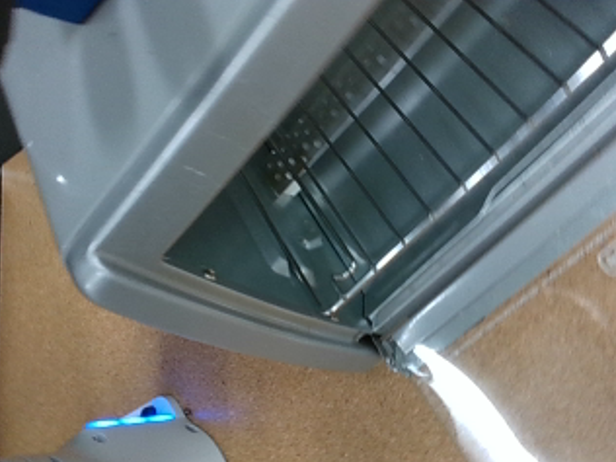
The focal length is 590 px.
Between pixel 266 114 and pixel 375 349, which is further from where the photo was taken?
pixel 375 349

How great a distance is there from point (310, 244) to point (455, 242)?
79 mm

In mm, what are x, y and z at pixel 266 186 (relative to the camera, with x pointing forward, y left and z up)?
(354, 25, 27)

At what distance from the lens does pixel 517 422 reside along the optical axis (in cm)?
34.9

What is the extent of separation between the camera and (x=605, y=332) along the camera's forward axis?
1.084 ft

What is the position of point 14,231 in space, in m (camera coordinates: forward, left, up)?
(0.741, 0.359, 0.000)

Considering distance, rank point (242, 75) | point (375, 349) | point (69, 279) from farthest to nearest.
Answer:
point (69, 279) → point (375, 349) → point (242, 75)

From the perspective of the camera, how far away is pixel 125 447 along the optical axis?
43.9 centimetres

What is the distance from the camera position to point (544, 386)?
0.344 m

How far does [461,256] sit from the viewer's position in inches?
11.79

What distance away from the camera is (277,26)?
17.9 centimetres

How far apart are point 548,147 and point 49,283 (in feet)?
1.868

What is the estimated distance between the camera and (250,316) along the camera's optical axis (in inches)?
10.13

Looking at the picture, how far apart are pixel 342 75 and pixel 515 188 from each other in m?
0.125

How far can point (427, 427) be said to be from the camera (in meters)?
0.380

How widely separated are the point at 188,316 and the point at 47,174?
7.9cm

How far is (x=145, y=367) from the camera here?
550 millimetres

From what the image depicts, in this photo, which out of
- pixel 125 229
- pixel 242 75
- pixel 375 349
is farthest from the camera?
pixel 375 349

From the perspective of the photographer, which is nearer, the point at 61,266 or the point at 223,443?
the point at 223,443

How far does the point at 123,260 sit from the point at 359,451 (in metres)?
0.254

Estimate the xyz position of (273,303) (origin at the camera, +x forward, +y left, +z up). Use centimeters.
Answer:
(26.3, 1.5, -3.2)

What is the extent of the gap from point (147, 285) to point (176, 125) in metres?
0.063
